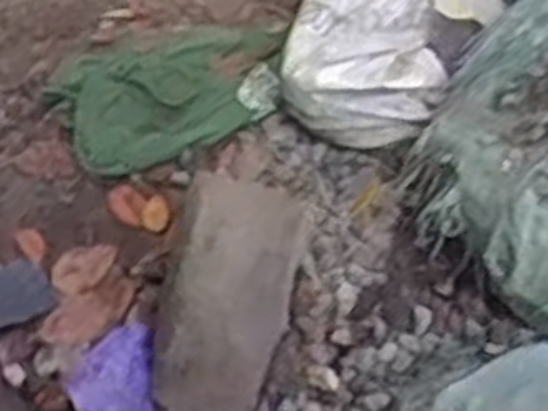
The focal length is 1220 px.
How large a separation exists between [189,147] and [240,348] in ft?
1.12

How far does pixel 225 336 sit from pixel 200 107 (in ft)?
1.30

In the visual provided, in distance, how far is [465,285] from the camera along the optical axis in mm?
1104

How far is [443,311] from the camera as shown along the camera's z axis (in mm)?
1108

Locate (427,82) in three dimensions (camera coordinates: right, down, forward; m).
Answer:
(0.146, -0.119, 1.228)

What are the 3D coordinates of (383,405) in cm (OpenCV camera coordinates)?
(9.4, 17.5, 108.4)

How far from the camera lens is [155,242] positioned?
1236mm

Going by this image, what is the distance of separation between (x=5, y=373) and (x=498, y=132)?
0.50m

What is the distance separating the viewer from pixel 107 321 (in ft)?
3.86

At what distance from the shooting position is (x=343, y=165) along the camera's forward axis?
49.58 inches

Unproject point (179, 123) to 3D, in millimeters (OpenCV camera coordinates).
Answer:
(-107, -92, 1373)

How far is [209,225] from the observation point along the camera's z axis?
106.1cm

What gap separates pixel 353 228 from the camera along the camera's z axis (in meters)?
1.19

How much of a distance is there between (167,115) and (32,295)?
0.28m

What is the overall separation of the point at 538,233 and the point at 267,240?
0.716ft

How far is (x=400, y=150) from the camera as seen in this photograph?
1229 mm

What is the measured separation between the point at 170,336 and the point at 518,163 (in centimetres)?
32.4

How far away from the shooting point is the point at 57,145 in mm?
1358
